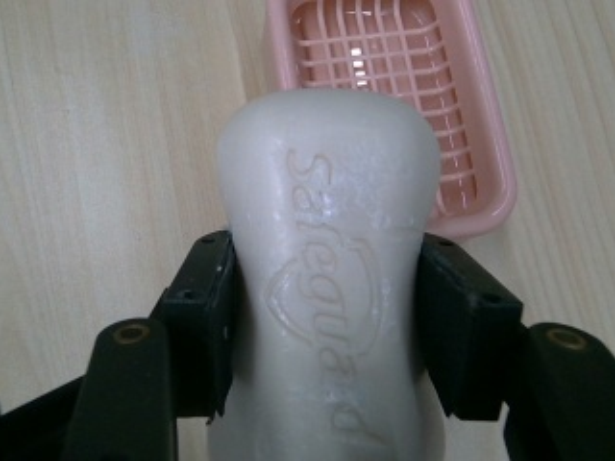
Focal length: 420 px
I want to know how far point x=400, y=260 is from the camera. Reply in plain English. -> Estimated at 81 mm.
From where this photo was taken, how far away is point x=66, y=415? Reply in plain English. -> Roughly 63 mm from the viewpoint.
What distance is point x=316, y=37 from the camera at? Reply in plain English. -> 171 mm or so.
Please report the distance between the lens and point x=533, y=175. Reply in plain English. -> Roughly 200 mm.
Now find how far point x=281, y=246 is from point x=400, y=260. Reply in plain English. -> Close to 23 mm.
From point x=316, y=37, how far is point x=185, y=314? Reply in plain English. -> Approximately 141 mm.
